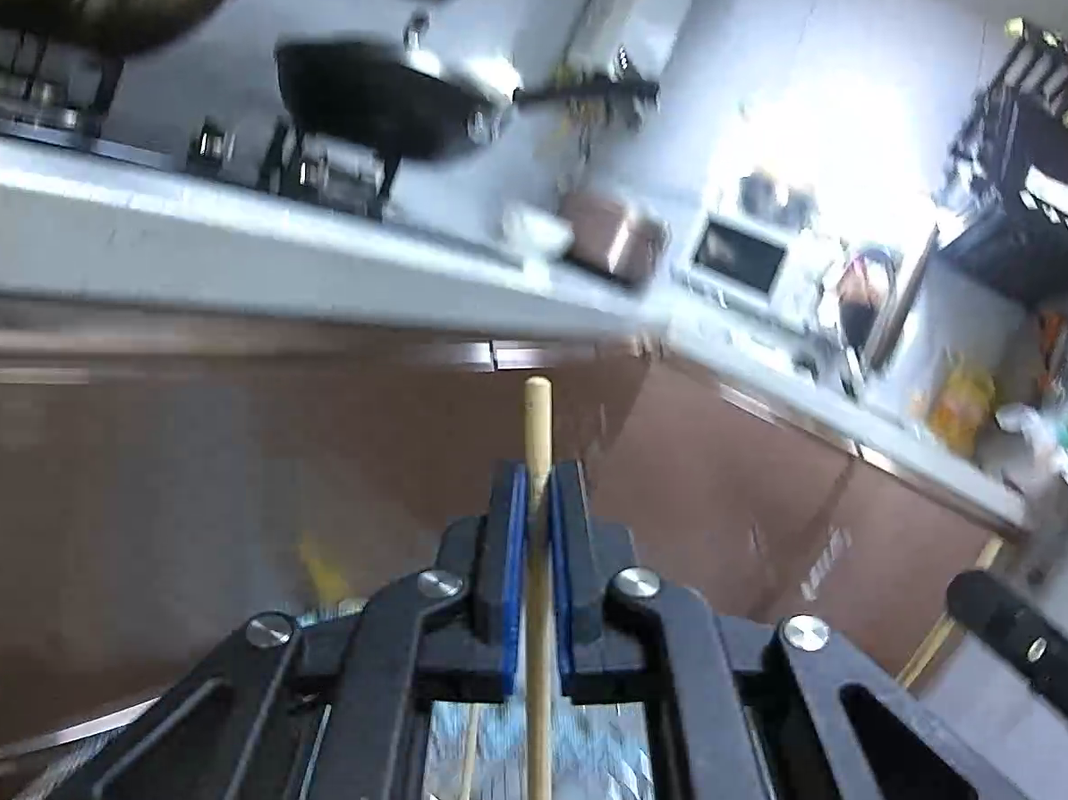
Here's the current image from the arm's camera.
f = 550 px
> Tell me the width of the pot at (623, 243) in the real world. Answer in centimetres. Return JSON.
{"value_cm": 19.7}
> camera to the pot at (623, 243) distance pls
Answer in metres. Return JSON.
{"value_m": 1.400}
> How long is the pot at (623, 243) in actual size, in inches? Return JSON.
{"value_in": 11.7}
